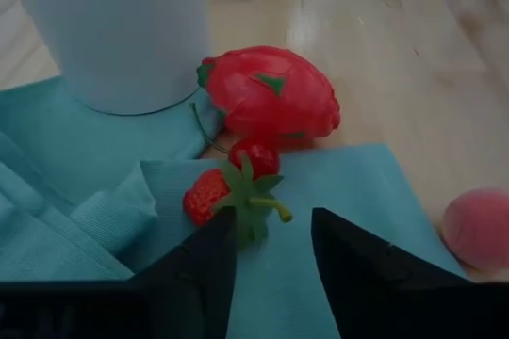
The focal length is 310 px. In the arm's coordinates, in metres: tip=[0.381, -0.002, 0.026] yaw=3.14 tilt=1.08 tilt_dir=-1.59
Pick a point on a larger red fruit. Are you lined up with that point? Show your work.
Larger red fruit: at (268, 92)
Going straight down, the gripper lands at: (269, 260)
Offset right in the image ≈ -0.001 m
Offset up in the image ≈ 0.063 m
Image right, in the arm's axes = (cos(yaw), sin(yaw)) = (cos(3.14), sin(3.14)) = (-1.000, 0.002)
Image up, in the arm's axes = (-sin(yaw), cos(yaw)) = (-0.002, -1.000)
Move = offset right × image right + offset up × image up = -0.001 × (-1.000, 0.002) + 0.063 × (-0.002, -1.000) = (0.001, -0.063) m
Target = tip + move = (0.381, -0.002) + (0.001, -0.063) = (0.382, -0.065) m
Length of the move = √(0.001² + (-0.063)²) = 0.063 m
Lined up (within 0.02 m)? 0.063 ≥ 0.02, so no
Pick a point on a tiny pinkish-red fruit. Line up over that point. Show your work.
Tiny pinkish-red fruit: at (489, 229)
Going straight down, the gripper lands at: (269, 260)
Offset right in the image ≈ 0.085 m
Offset up in the image ≈ 0.004 m
Image right, in the arm's axes = (cos(yaw), sin(yaw)) = (cos(3.14), sin(3.14)) = (-1.000, 0.002)
Image up, in the arm's axes = (-sin(yaw), cos(yaw)) = (-0.002, -1.000)
Move = offset right × image right + offset up × image up = 0.085 × (-1.000, 0.002) + 0.004 × (-0.002, -1.000) = (-0.085, -0.004) m
Target = tip + move = (0.381, -0.002) + (-0.085, -0.004) = (0.296, -0.006) m
Length of the move = √((-0.085)² + (-0.004)²) = 0.085 m
Lined up to begin with (within 0.02 m)? 0.085 ≥ 0.02, so no
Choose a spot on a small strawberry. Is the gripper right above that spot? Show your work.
Small strawberry: at (217, 192)
Going straight down, the gripper lands at: (269, 260)
Offset right in the image ≈ -0.023 m
Offset up in the image ≈ 0.022 m
Image right, in the arm's axes = (cos(yaw), sin(yaw)) = (cos(3.14), sin(3.14)) = (-1.000, 0.002)
Image up, in the arm's axes = (-sin(yaw), cos(yaw)) = (-0.002, -1.000)
Move = offset right × image right + offset up × image up = -0.023 × (-1.000, 0.002) + 0.022 × (-0.002, -1.000) = (0.023, -0.022) m
Target = tip + move = (0.381, -0.002) + (0.023, -0.022) = (0.404, -0.024) m
Length of the move = √(0.023² + (-0.022)²) = 0.032 m
Lined up (within 0.02 m)? 0.032 ≥ 0.02, so no
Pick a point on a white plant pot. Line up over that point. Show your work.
White plant pot: at (118, 52)
Going straight down, the gripper lands at: (269, 260)
Offset right in the image ≈ -0.075 m
Offset up in the image ≈ 0.087 m
Image right, in the arm's axes = (cos(yaw), sin(yaw)) = (cos(3.14), sin(3.14)) = (-1.000, 0.002)
Image up, in the arm's axes = (-sin(yaw), cos(yaw)) = (-0.002, -1.000)
Move = offset right × image right + offset up × image up = -0.075 × (-1.000, 0.002) + 0.087 × (-0.002, -1.000) = (0.075, -0.087) m
Target = tip + move = (0.381, -0.002) + (0.075, -0.087) = (0.456, -0.089) m
Length of the move = √(0.075² + (-0.087)²) = 0.115 m
Lined up to begin with (within 0.02 m)? 0.115 ≥ 0.02, so no
